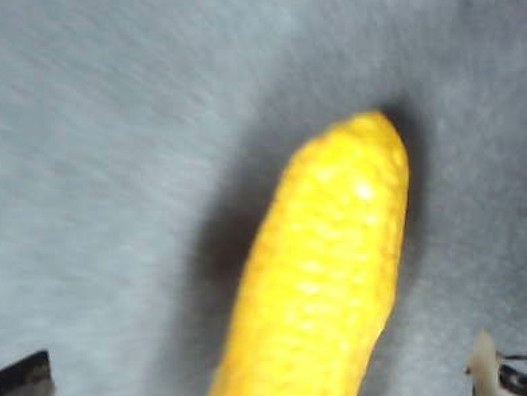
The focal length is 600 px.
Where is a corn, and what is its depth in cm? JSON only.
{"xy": [306, 336], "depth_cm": 14.0}
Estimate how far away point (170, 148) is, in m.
0.17
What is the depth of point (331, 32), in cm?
16.9
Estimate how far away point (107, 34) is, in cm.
17.3
